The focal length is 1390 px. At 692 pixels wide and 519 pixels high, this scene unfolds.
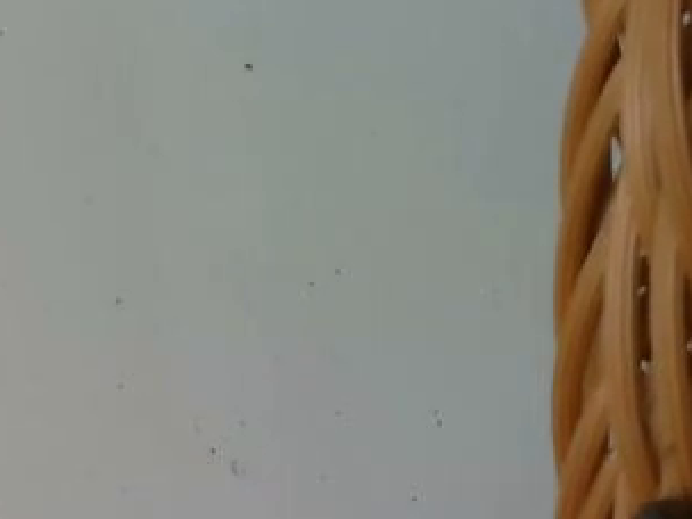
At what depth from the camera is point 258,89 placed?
27.4cm

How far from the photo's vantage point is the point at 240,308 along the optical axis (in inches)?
10.82

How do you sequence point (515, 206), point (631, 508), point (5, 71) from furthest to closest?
point (515, 206) > point (5, 71) > point (631, 508)

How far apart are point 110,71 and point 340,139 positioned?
49 millimetres

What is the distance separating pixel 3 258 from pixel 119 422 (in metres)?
0.039

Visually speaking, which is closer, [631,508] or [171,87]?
[631,508]

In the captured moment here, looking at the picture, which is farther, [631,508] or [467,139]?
[467,139]

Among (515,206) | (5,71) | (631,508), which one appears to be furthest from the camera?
(515,206)

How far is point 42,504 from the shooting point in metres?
0.262

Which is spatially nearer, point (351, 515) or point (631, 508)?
point (631, 508)

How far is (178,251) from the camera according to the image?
0.885 feet

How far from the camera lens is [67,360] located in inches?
10.34

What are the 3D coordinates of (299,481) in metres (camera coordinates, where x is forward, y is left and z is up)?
(0.281, 0.009, -0.044)

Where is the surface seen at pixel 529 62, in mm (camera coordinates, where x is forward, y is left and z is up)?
(297, -39, 42)

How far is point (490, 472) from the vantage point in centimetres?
29.7

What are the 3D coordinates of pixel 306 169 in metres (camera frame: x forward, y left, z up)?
(0.279, 0.008, 0.018)

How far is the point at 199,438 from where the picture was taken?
10.74 inches

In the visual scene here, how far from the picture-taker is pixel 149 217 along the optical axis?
0.877 ft

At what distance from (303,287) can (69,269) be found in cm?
4.7

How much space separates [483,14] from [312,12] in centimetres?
3.8

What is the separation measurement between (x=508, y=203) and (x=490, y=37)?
3.5 cm

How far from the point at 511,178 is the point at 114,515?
0.107 m

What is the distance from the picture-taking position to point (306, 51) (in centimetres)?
27.8
